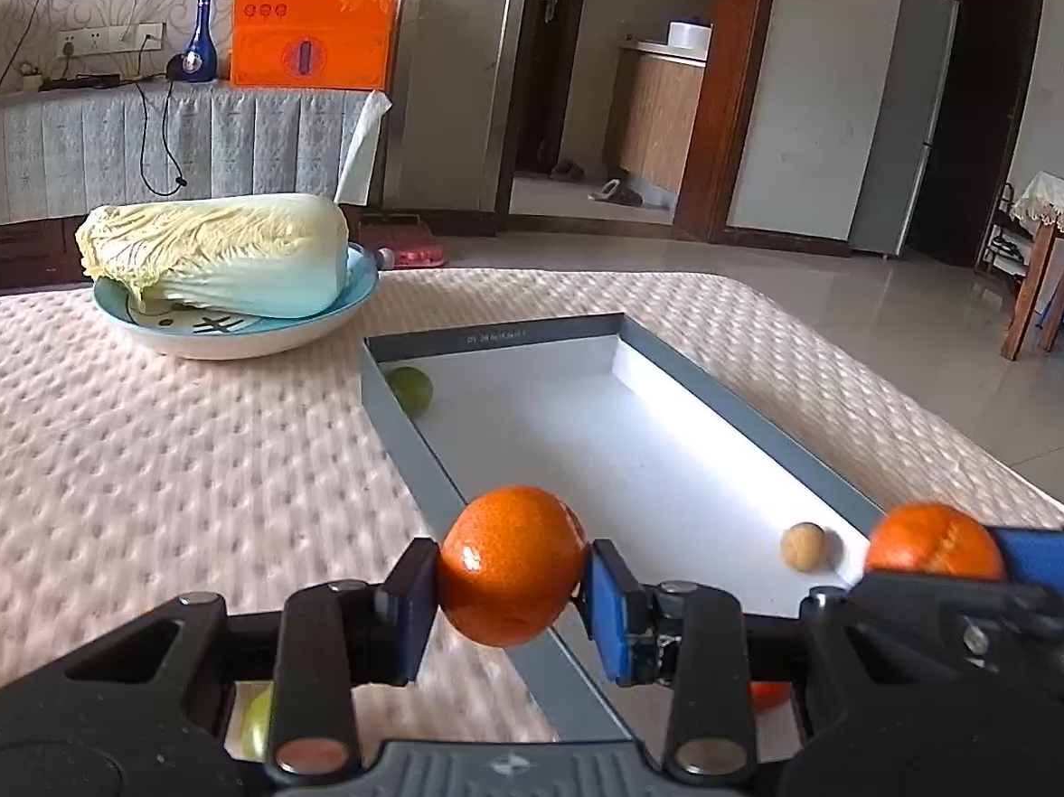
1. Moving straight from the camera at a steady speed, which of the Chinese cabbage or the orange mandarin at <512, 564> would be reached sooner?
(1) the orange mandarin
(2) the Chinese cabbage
1
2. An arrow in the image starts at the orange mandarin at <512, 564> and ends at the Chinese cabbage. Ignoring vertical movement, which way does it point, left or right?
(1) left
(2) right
1
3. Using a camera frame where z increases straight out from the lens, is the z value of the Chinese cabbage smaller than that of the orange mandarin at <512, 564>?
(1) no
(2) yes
1
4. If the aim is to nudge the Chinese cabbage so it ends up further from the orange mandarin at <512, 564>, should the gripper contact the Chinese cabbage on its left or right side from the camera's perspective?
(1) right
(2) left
1
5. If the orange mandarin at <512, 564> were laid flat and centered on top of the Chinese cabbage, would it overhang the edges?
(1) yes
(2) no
2
